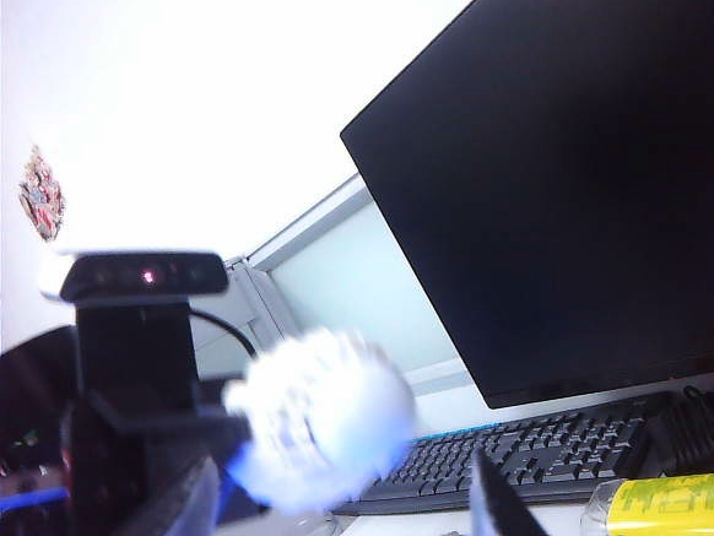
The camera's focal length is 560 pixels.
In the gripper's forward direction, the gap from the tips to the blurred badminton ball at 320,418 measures 5 cm.
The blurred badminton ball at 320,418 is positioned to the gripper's left.
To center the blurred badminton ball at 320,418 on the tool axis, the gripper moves 2 cm left and 5 cm down.
